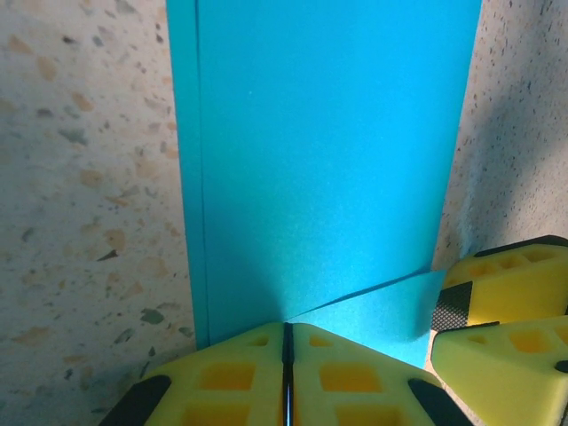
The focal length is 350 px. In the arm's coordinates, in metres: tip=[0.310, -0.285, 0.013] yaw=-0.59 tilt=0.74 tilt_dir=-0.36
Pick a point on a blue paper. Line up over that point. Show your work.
Blue paper: pixel (318, 106)
Going straight down, the gripper lands at: (282, 334)
Gap right in the image ≈ 0.011 m
Gap up in the image ≈ 0.059 m
Image right, in the arm's axes = (cos(yaw), sin(yaw)) = (cos(-0.59), sin(-0.59)) = (0.831, -0.556)
Image up, in the arm's axes = (-sin(yaw), cos(yaw)) = (0.556, 0.831)
Move = gap right × image right + gap up × image up = 0.011 × (0.831, -0.556) + 0.059 × (0.556, 0.831) = (0.042, 0.043) m
Goal = tip + move = (0.310, -0.285) + (0.042, 0.043) = (0.352, -0.242) m
Length of the move = √(0.042² + 0.043²) = 0.060 m
Lined up to begin with (within 0.02 m)? 0.060 ≥ 0.02, so no
